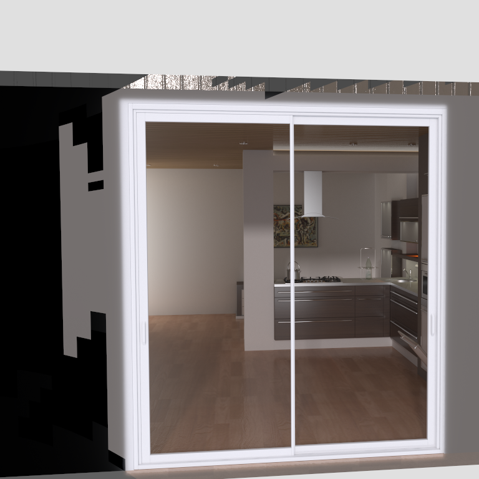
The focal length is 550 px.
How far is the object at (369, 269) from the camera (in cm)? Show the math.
Endpoints: (369, 257), (368, 278)
Real size ≈ 31.2 cm
Size in pixels = √((369 - 368)² + (278 - 257)²) = 21 px
Depth = focal length × real size / size in pixels = 550 × 31.2 / 21 = 817.1 cm
